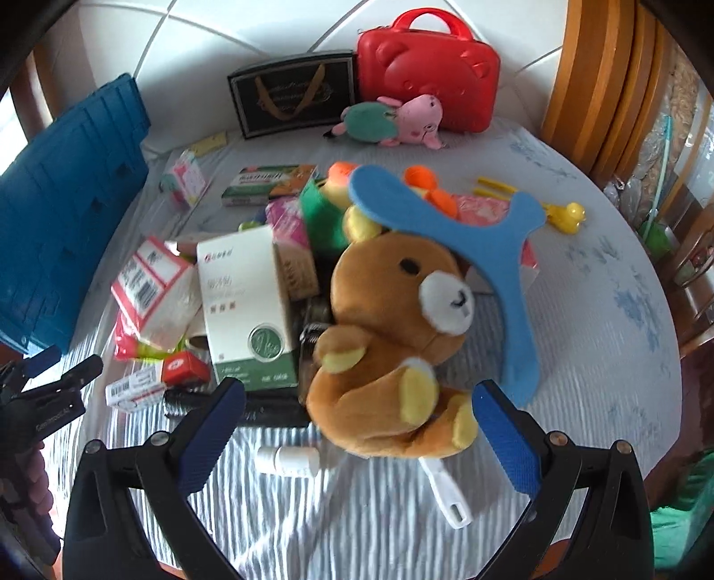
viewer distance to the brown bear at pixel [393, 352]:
16.2 cm
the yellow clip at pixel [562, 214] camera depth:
32.0 cm
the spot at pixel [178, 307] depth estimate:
21.6 cm
